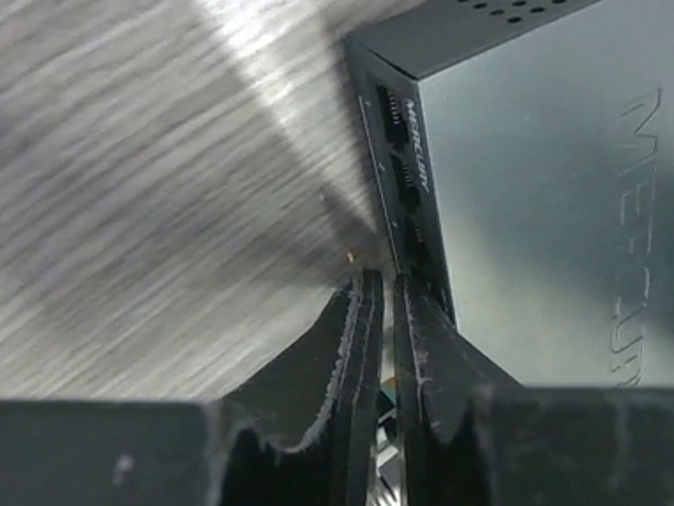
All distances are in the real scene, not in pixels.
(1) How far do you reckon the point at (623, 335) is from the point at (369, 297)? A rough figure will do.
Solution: 8 centimeters.
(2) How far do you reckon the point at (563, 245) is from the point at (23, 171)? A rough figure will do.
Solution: 10 centimeters.
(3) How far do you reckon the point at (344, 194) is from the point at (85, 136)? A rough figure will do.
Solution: 5 centimeters.
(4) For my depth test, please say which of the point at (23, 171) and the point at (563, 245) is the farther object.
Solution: The point at (563, 245).
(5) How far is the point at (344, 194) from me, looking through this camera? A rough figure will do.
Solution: 14 centimeters.
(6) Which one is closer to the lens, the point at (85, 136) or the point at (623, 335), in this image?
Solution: The point at (85, 136).
